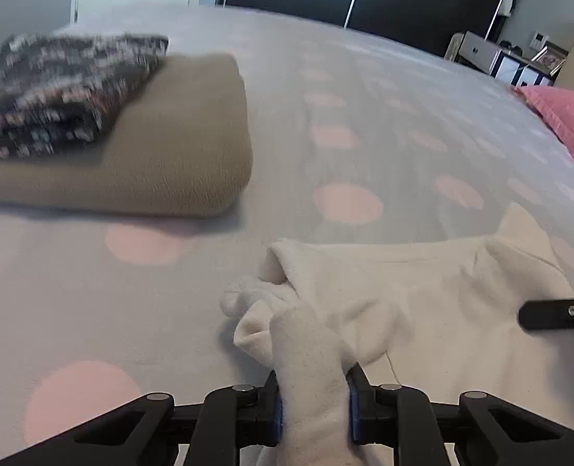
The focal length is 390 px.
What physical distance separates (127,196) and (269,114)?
28.7cm

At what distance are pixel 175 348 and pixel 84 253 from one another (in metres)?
0.108

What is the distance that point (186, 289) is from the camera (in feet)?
0.848

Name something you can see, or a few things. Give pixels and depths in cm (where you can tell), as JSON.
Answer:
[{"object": "folded beige garment", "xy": [171, 150], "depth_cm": 29.0}, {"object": "cream white sweater", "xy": [447, 306]}]

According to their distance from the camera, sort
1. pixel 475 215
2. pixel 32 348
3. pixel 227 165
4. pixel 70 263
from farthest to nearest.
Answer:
pixel 475 215 → pixel 227 165 → pixel 70 263 → pixel 32 348

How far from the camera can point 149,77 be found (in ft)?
1.252

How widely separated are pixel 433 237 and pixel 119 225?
0.290 meters

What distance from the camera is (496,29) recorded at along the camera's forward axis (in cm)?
209.2

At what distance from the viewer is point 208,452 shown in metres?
0.067

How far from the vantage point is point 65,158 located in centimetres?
26.9

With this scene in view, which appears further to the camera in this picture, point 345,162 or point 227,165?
point 345,162

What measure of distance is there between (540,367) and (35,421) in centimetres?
29.9

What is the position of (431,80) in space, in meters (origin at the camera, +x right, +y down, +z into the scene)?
(0.387, -0.434, 0.973)

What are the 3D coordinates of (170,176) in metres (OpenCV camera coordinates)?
(-0.087, -0.044, 0.282)

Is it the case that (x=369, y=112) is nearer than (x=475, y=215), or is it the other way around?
(x=475, y=215)

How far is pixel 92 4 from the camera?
197.7 centimetres

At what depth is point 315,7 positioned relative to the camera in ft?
6.952

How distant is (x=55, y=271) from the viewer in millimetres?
245
